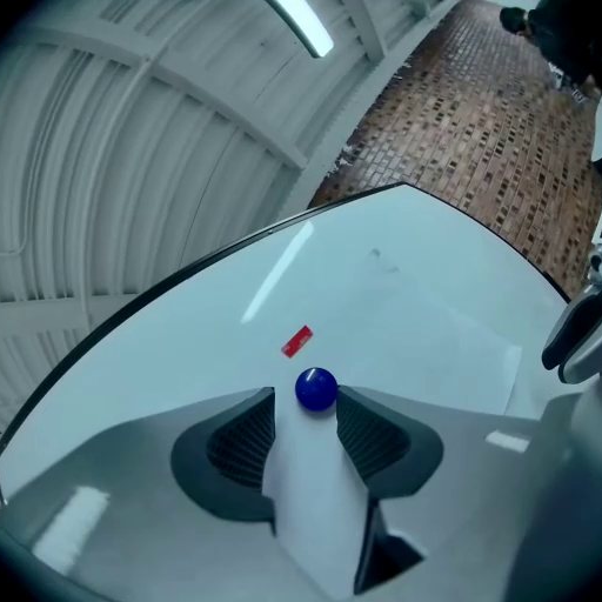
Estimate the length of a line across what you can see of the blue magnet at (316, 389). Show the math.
Physical size ≈ 2.7 cm
Edges: (316, 368), (316, 412)
Apparent size = 412 − 368 = 44 px
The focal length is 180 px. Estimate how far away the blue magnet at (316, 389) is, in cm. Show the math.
Depth = focal length × physical size ÷ apparent size = 180 × 2.7 ÷ 44 = 11.0 cm
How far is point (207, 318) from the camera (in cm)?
13.3
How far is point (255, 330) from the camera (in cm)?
13.0
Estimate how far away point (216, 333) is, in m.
0.126
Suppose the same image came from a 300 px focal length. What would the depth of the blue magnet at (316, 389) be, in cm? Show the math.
Depth = focal length × physical size ÷ apparent size = 300 × 2.7 ÷ 44 = 18.4 cm
